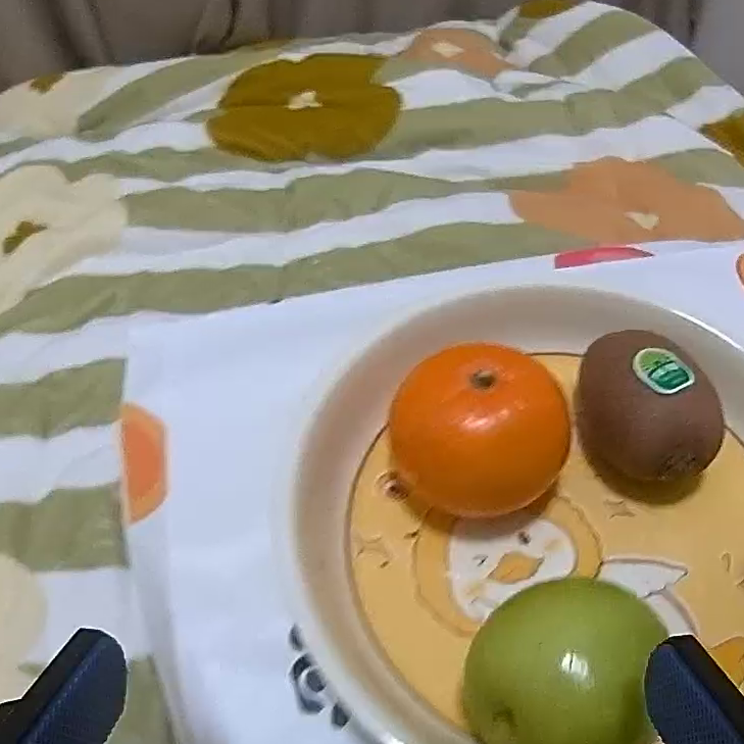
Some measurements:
Q1. For the kiwi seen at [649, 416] to end up horizontally centred in the image, which way sideways does it need to move?
A1. left

Q2. Which way does the green apple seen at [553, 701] have to go in the picture to reach the orange seen at [480, 430]? Up or down?
A2. up

Q3. Relative to the orange seen at [480, 430], is the kiwi on the left or the right in the image?
A3. right

Q4. is a 100 millimetres opening between the fingers too small for the orange seen at [480, 430]? True or false?
A4. false

Q5. From where the camera sits, is the green apple closer or farther than the kiwi?
A5. closer

